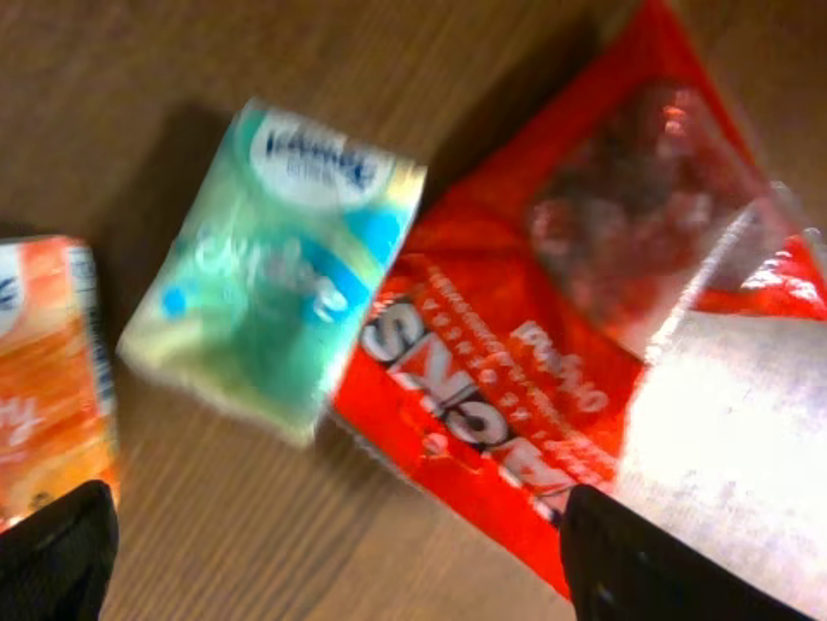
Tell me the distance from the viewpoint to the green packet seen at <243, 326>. 13.8 cm
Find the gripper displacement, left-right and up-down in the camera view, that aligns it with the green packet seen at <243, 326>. Left: 2.3 cm; up: 1.0 cm
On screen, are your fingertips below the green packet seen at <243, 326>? Yes
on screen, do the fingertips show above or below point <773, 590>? Above
